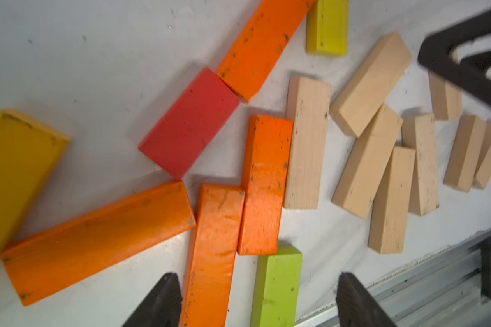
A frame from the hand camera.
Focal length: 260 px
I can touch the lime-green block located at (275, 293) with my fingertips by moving 1.7 cm to the right, 9.0 cm down and 5.7 cm forward.
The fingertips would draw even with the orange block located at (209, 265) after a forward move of 5.0 cm.
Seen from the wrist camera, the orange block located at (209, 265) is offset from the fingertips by 2.7 cm to the left.
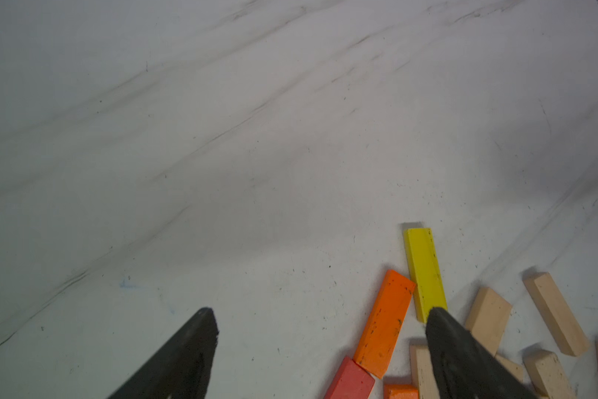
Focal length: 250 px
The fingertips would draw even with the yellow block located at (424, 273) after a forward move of 13.1 cm.
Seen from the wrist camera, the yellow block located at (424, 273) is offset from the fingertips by 11.6 cm to the right.
